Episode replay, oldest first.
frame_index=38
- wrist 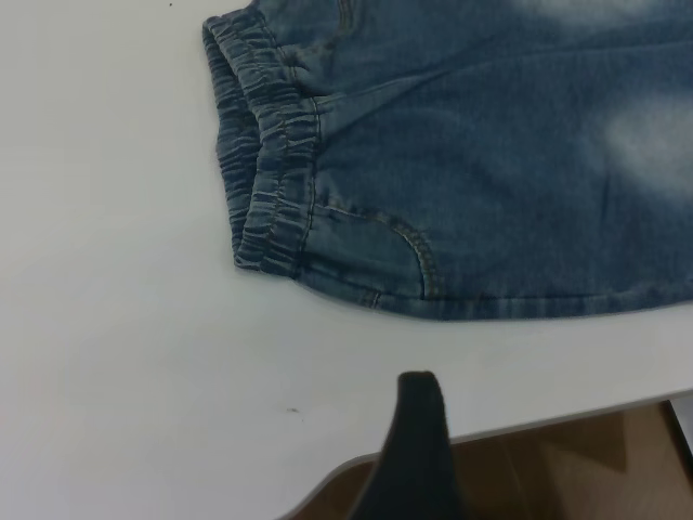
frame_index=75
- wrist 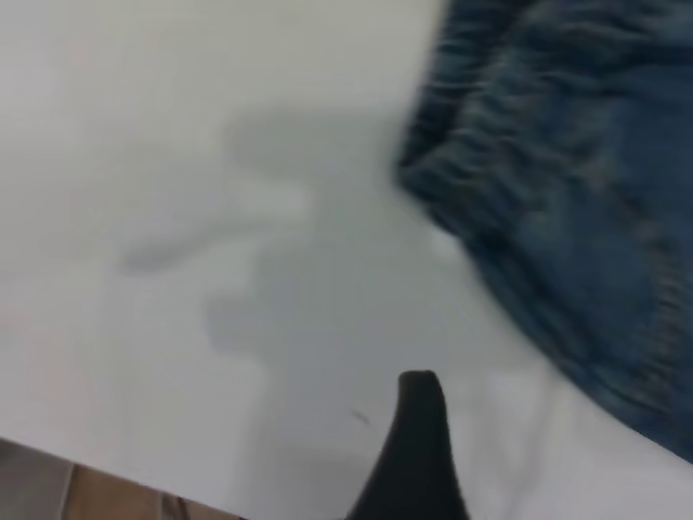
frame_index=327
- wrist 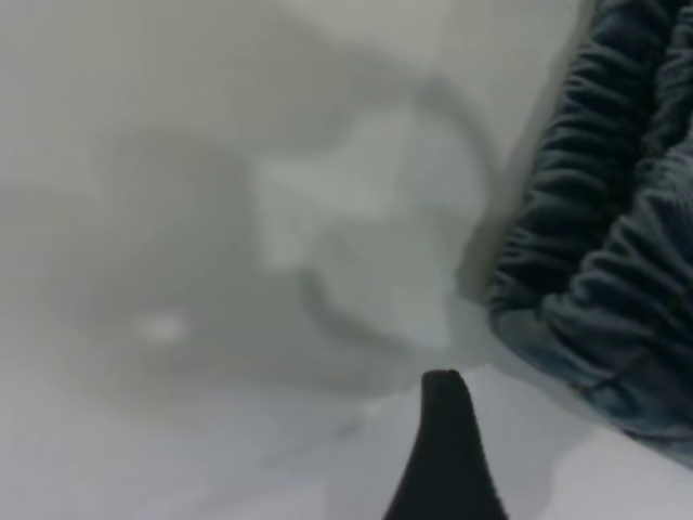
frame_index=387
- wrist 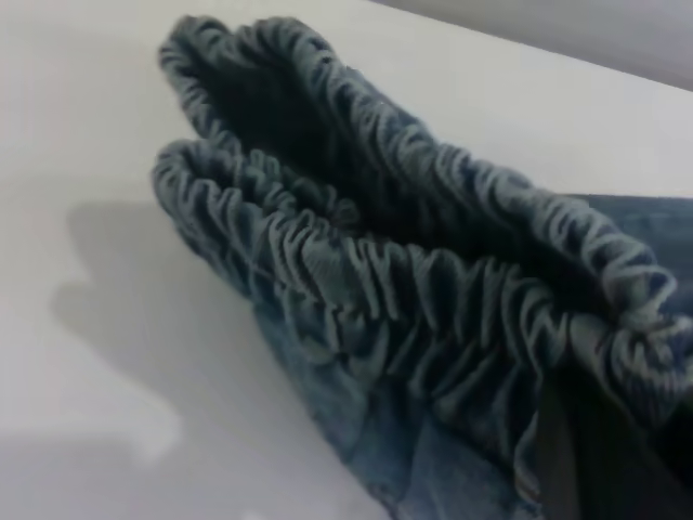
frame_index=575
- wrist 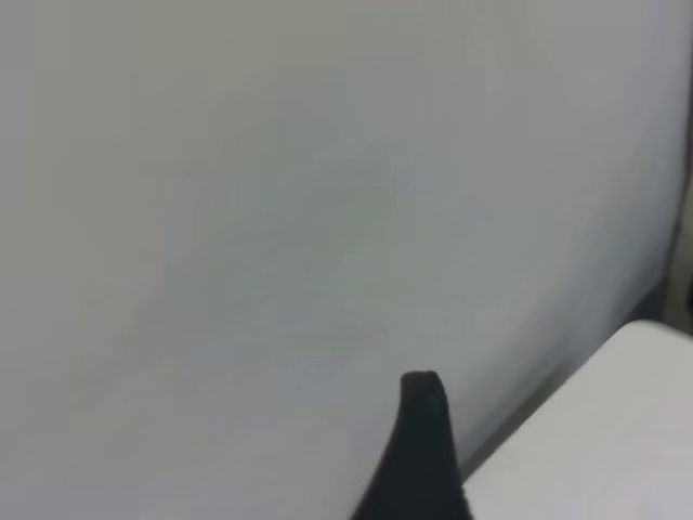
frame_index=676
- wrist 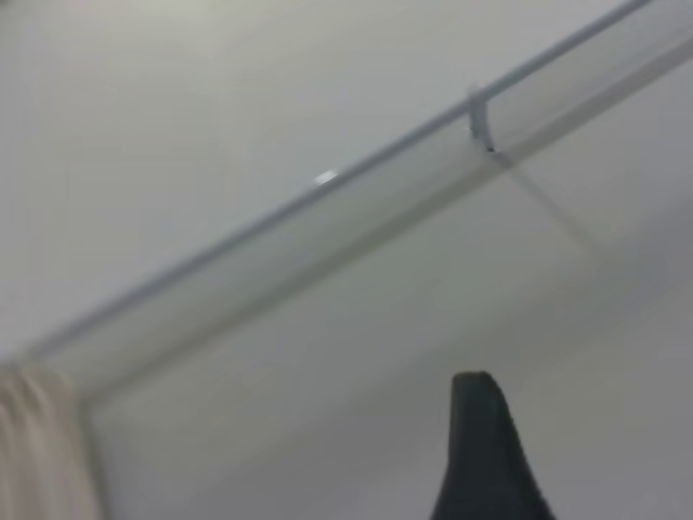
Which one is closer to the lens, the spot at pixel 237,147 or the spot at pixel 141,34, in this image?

Between the spot at pixel 237,147 and the spot at pixel 141,34, the one closer to the camera is the spot at pixel 237,147.

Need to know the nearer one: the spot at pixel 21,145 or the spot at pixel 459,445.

From the camera's viewpoint, the closer of the spot at pixel 21,145 and the spot at pixel 459,445 is the spot at pixel 459,445.

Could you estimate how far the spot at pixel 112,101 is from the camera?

Seen from the camera, the spot at pixel 112,101 lies at a depth of 0.484 m.

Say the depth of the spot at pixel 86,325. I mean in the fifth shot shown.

From the lens, the spot at pixel 86,325 is about 0.281 m away.

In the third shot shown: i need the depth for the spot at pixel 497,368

By my estimate, the spot at pixel 497,368 is 0.148 m from the camera.

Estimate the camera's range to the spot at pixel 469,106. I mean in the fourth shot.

In camera coordinates, the spot at pixel 469,106 has a depth of 0.367 m.

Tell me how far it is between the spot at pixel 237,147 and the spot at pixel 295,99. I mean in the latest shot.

A string stretched from the spot at pixel 237,147 to the spot at pixel 295,99 would measure 0.052 m.

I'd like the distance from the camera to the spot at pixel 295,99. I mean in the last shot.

The distance between the lens and the spot at pixel 295,99 is 0.449 m.

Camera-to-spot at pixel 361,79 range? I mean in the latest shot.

The camera sees the spot at pixel 361,79 at a depth of 0.442 m.

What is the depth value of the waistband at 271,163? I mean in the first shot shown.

The waistband at 271,163 lies at roughly 0.451 m from the camera.

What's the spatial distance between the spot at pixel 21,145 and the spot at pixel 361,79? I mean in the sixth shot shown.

The estimated distance from the spot at pixel 361,79 to the spot at pixel 21,145 is 0.249 m.

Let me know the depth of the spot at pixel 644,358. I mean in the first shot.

In camera coordinates, the spot at pixel 644,358 has a depth of 0.419 m.

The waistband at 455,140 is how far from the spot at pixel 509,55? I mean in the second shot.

Measured in 3D, the distance from the spot at pixel 509,55 to the waistband at 455,140 is 0.033 m.

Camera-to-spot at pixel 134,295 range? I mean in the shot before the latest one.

The z-distance from the camera to the spot at pixel 134,295 is 0.291 m.

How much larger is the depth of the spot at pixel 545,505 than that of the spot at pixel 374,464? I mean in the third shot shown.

Taking the spot at pixel 374,464 as the reference, the spot at pixel 545,505 is farther away by 0.022 m.

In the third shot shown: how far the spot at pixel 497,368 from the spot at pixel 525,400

From the spot at pixel 497,368 to the spot at pixel 525,400 it is 0.010 m.

